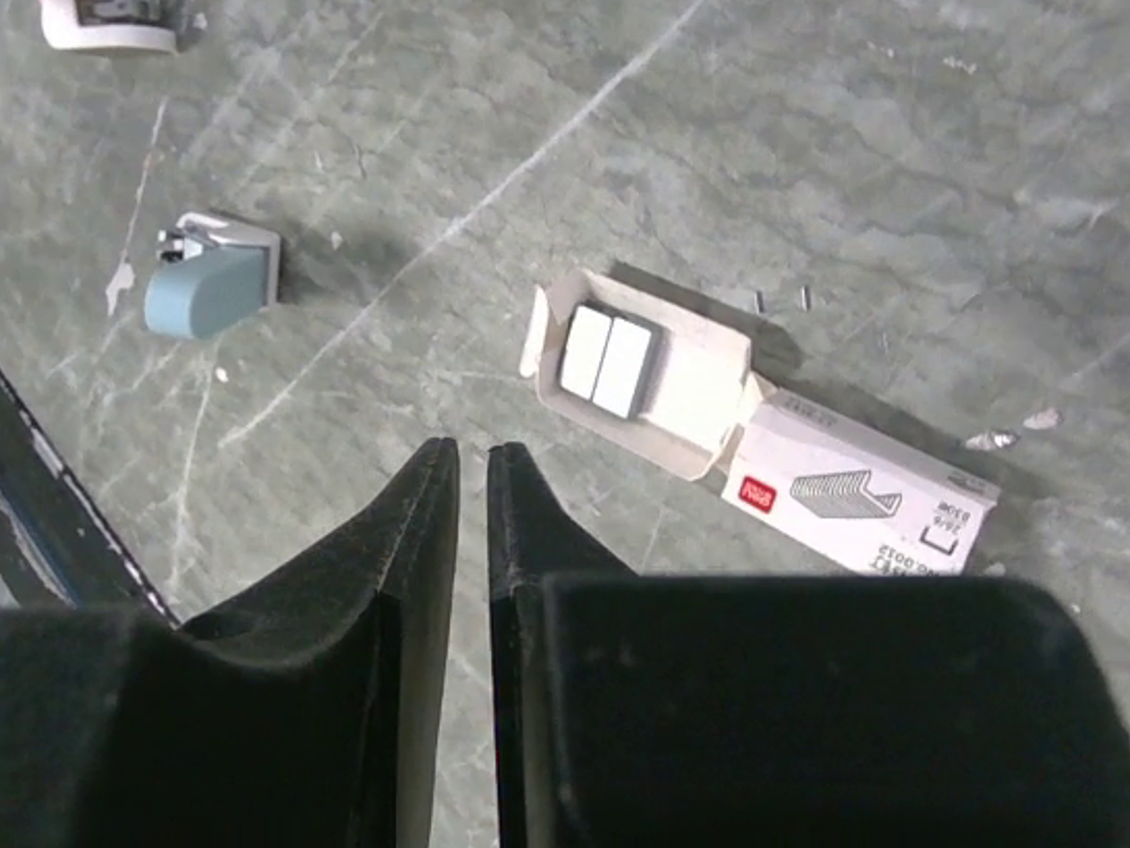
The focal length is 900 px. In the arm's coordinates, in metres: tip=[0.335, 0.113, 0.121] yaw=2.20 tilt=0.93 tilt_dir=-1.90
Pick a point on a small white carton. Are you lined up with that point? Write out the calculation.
Small white carton: pixel (878, 506)
Spot straight below the gripper: (741, 369)
Offset right in the picture ≈ 0.040 m
Offset up in the picture ≈ -0.024 m
Picture right, in the arm's axes = (cos(yaw), sin(yaw)) = (cos(2.20), sin(2.20)) = (-0.589, 0.808)
Picture up, in the arm's axes = (-sin(yaw), cos(yaw)) = (-0.808, -0.589)
Move = offset right · picture right + offset up · picture up = 0.040 · (-0.589, 0.808) + (-0.024) · (-0.808, -0.589) = (-0.004, 0.046) m
New position = tip + move = (0.335, 0.113) + (-0.004, 0.046) = (0.331, 0.159) m
Distance to move = √((-0.004)² + 0.046²) = 0.046 m
Lined up (within 0.02 m)? 0.046 ≥ 0.02, so no
